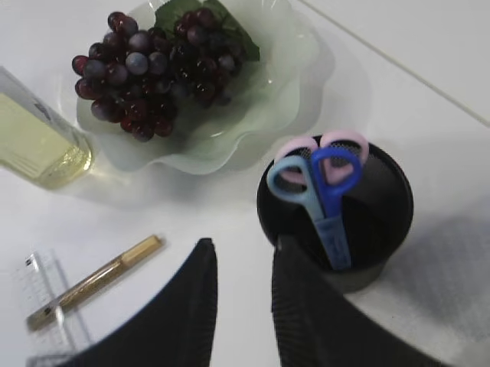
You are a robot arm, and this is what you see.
In the pointing direction, the distance still to close between the jaws and the scissors at 321,192 is 9.4 cm.
Compared with the jaws, the scissors at 321,192 is off to the right.
